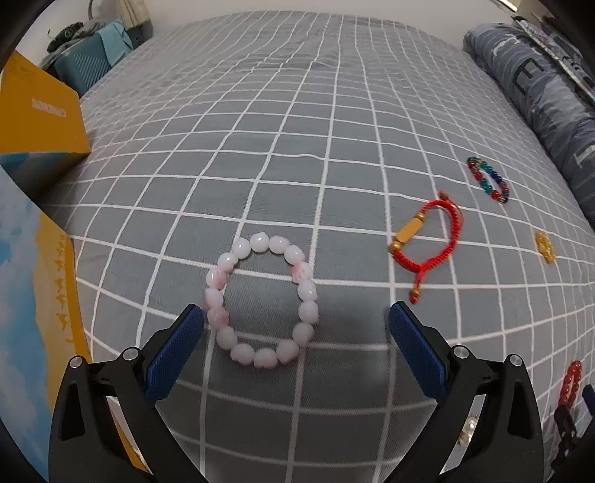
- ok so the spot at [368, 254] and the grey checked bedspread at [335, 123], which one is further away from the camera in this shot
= grey checked bedspread at [335, 123]
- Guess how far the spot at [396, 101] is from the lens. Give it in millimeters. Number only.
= 263
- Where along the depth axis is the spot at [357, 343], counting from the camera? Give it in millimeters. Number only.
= 111
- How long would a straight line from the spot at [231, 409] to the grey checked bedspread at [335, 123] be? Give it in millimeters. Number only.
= 260
